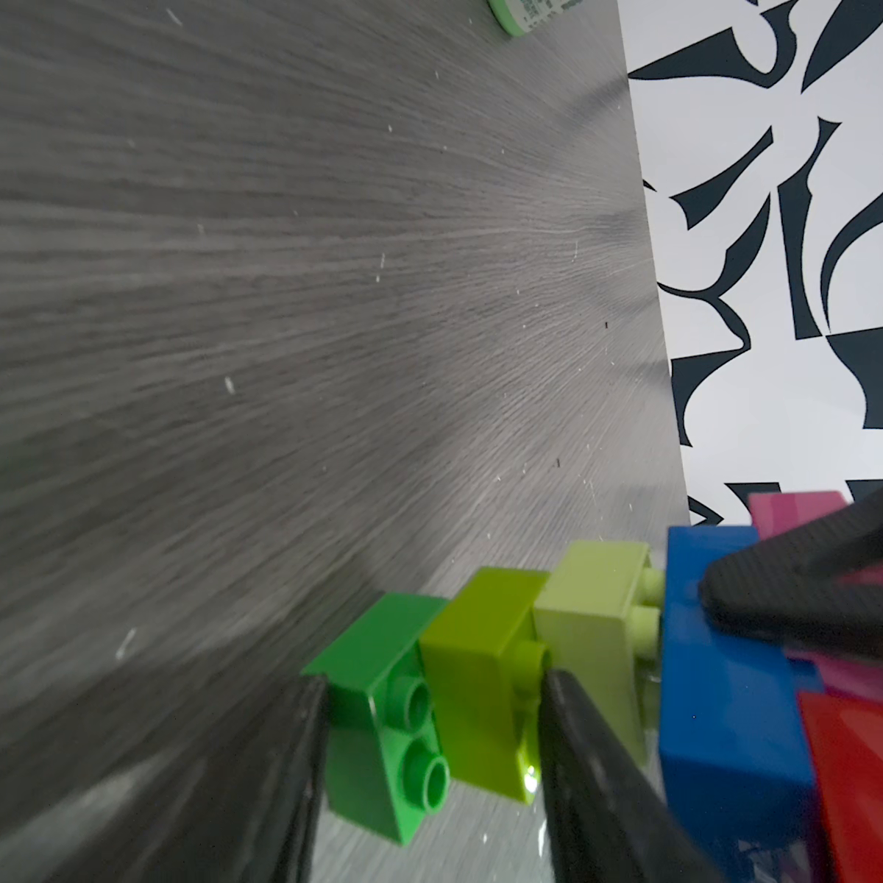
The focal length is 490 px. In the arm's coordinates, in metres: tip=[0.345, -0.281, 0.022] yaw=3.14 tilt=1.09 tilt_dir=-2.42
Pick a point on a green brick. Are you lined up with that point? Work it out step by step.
Green brick: pixel (383, 734)
Where the gripper would land if it went straight down: (416, 705)
Gap right in the image ~ -0.016 m
Gap up in the image ~ 0.001 m
Image right, in the arm's axes = (cos(yaw), sin(yaw)) = (cos(3.14), sin(3.14)) = (-1.000, 0.002)
Image up, in the arm's axes = (-sin(yaw), cos(yaw)) = (-0.002, -1.000)
Move = gap right * image right + gap up * image up = -0.016 * (-1.000, 0.002) + 0.001 * (-0.002, -1.000) = (0.016, -0.001) m
New position = tip + move = (0.345, -0.281) + (0.016, -0.001) = (0.361, -0.282) m
Distance to move = sqrt(0.016**2 + (-0.001)**2) = 0.016 m
Lined up (within 0.02 m)? 0.016 < 0.02, so yes
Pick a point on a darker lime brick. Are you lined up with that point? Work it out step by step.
Darker lime brick: pixel (482, 689)
Where the gripper would land if it went straight down: (416, 705)
Gap right in the image ~ -0.006 m (as if seen from straight overhead; perspective puts the point's pixel right of the landing spot)
Gap up in the image ~ 0.007 m
Image right, in the arm's axes = (cos(yaw), sin(yaw)) = (cos(3.14), sin(3.14)) = (-1.000, 0.002)
Image up, in the arm's axes = (-sin(yaw), cos(yaw)) = (-0.002, -1.000)
Move = gap right * image right + gap up * image up = -0.006 * (-1.000, 0.002) + 0.007 * (-0.002, -1.000) = (0.006, -0.007) m
New position = tip + move = (0.345, -0.281) + (0.006, -0.007) = (0.351, -0.288) m
Distance to move = sqrt(0.006**2 + (-0.007)**2) = 0.009 m
Lined up (within 0.02 m)? 0.009 < 0.02, so yes
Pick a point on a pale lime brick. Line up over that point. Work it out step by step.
Pale lime brick: pixel (596, 611)
Where the gripper would land if it went straight down: (416, 705)
Gap right in the image ~ 0.007 m
Gap up in the image ~ 0.019 m
Image right, in the arm's axes = (cos(yaw), sin(yaw)) = (cos(3.14), sin(3.14)) = (-1.000, 0.002)
Image up, in the arm's axes = (-sin(yaw), cos(yaw)) = (-0.002, -1.000)
Move = gap right * image right + gap up * image up = 0.007 * (-1.000, 0.002) + 0.019 * (-0.002, -1.000) = (-0.007, -0.019) m
New position = tip + move = (0.345, -0.281) + (-0.007, -0.019) = (0.338, -0.300) m
Distance to move = sqrt((-0.007)**2 + (-0.019)**2) = 0.02025 m
Already lined up (within 0.02 m)? 0.02025 >= 0.02, so no
